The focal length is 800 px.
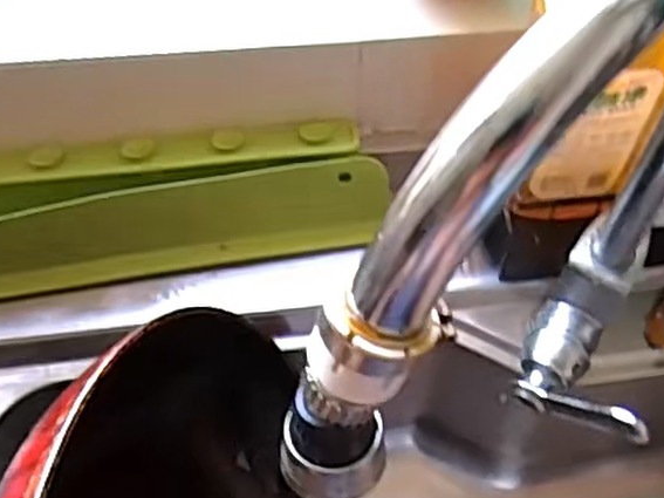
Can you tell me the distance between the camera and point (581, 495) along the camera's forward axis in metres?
0.70

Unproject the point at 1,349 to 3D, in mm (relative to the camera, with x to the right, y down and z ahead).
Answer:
(-217, 66, 563)

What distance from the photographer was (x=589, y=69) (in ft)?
0.64

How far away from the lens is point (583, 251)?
1.530ft

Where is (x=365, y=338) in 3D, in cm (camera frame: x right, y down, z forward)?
(1.0, 2.3, 21.4)

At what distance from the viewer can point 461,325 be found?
596mm

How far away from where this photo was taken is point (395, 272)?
212mm

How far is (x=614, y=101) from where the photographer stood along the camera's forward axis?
1.419 feet

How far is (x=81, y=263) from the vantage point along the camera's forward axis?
1.975 feet

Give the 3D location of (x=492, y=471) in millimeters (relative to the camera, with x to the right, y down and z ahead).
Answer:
(145, 195, 708)

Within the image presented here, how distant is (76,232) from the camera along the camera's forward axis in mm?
567

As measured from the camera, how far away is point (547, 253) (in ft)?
1.74
